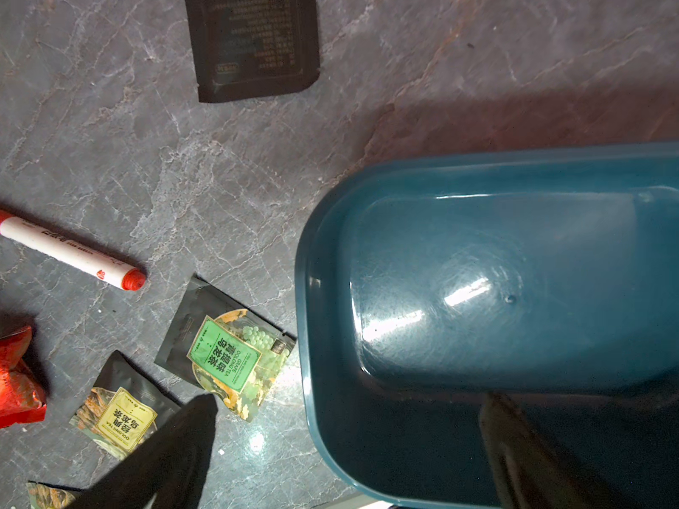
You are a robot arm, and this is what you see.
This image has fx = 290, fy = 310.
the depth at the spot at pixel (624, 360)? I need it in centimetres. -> around 18.3cm
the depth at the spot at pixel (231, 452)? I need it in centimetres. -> around 24.7cm
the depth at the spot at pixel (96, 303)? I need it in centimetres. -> around 23.4cm
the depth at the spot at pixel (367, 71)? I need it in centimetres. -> around 17.0cm
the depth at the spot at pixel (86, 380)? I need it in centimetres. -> around 25.3cm
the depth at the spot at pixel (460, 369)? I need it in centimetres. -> around 20.1cm
